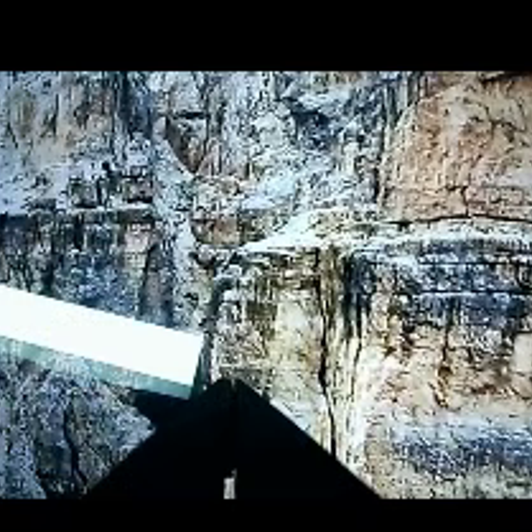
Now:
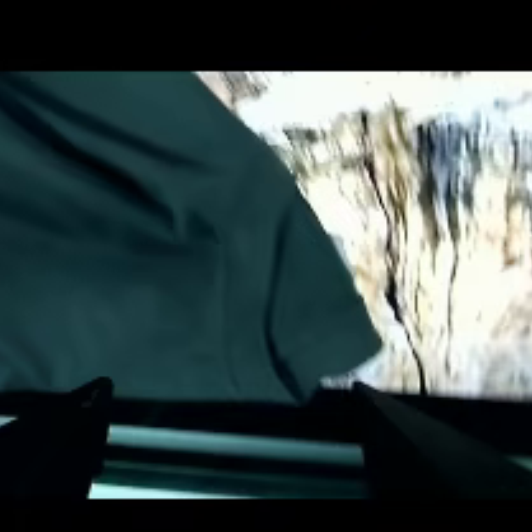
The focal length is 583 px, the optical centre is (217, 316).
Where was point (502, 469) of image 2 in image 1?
on the gripper
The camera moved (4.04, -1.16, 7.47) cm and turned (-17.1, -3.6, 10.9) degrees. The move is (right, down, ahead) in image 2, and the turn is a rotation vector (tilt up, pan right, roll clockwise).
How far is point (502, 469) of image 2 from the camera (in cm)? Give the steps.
Match in image 1: it moves with the camera, so can't triangulate
Depth by eye ~ 10.9 cm
